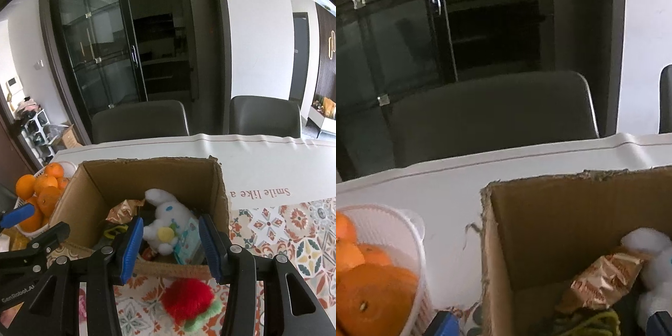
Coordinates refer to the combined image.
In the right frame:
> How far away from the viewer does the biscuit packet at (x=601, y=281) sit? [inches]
8.6 inches
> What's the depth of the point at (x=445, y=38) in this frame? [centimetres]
128.3 centimetres
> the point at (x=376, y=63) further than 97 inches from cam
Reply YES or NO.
NO
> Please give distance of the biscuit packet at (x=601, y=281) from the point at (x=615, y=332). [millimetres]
46 millimetres
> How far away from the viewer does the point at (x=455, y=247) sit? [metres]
0.391 metres
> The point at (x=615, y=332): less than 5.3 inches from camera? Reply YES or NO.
NO
